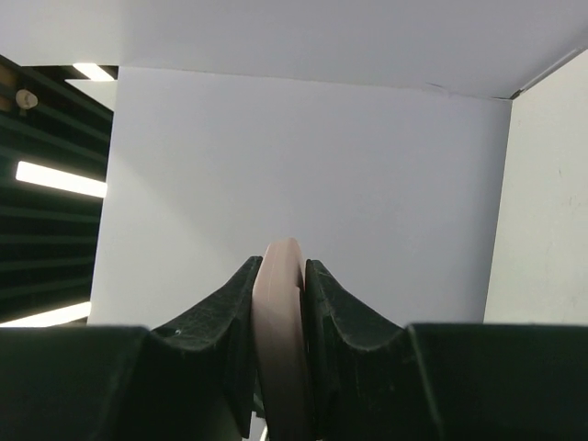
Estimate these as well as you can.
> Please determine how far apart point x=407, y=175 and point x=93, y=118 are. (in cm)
226.9 centimetres.
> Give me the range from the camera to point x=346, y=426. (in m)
0.071 metres.
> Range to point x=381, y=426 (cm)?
5.2 centimetres.
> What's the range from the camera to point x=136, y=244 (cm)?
87.5 centimetres.
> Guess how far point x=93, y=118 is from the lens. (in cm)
236.3 centimetres.
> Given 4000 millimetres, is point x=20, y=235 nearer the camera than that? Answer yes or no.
Yes.
